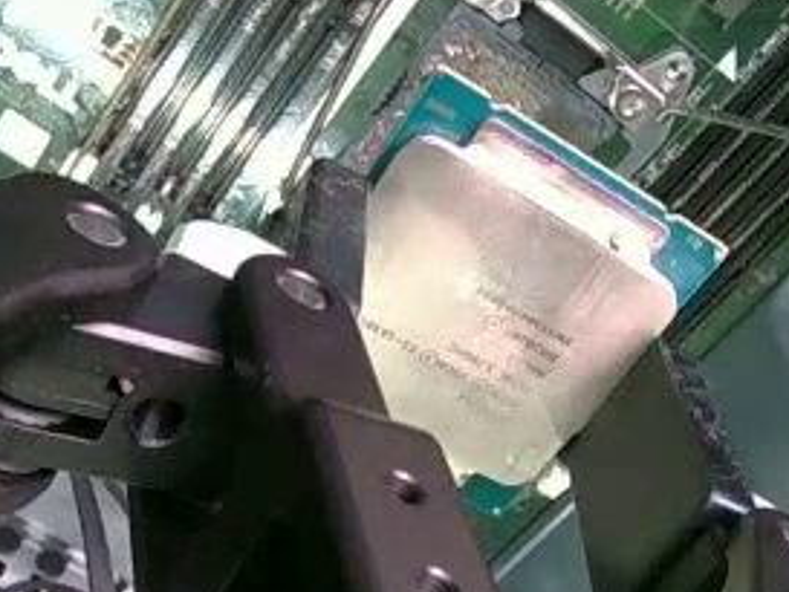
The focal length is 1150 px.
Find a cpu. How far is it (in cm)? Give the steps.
Location: (521, 319)
Endpoints: (366, 212), (621, 377)
Span in the image = √((621 - 366)² + (377 - 212)²) = 304 px
True span ≈ 4.3 cm
Distance = focal length · true span / span in the image = 1150 · 4.3 / 304 = 16.3 cm
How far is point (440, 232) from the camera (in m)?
0.148
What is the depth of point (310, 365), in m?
0.103
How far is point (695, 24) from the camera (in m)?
0.278
